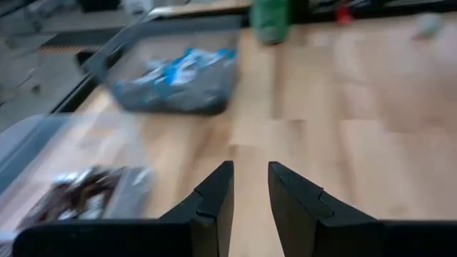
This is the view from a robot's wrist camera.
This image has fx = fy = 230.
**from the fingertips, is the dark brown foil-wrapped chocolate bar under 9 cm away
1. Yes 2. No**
2

